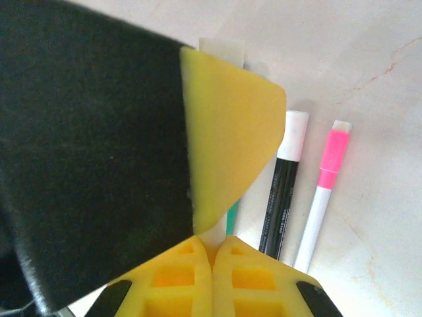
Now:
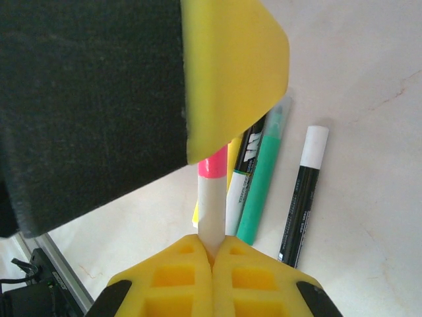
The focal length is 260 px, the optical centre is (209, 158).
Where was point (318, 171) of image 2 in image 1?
[298, 163]
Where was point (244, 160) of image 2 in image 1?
hidden
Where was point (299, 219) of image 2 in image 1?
[278, 218]
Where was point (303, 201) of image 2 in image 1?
[282, 199]
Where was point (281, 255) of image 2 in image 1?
hidden
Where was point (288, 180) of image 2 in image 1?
[264, 173]
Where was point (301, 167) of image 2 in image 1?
[278, 159]
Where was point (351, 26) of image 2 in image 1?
out of view
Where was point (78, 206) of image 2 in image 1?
on the gripper
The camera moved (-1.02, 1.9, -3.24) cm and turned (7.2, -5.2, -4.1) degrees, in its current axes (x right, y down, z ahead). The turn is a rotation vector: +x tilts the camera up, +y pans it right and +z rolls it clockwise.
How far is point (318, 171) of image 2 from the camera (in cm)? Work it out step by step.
Same point in image 1: (298, 163)
Lens distortion: small
Corrected for the turn = (298, 163) rotated by (-7.2, 5.2, 4.1) degrees = (325, 204)
Disparity in y = 204 - 171 = 33 px
Pixels from centre = 204 - 158 = 46 px
Depth = (focal length * move down - pixels from centre * move ahead) / disparity = (260 * 1.9 - 46 * (-3.24)) / 33 = (494 - (-149.04)) / 33 = 643.04 / 33 = 19.5 cm
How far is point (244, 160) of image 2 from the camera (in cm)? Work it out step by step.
Same point in image 1: hidden, so can't triangulate
Depth by eye ≈ 22.3 cm
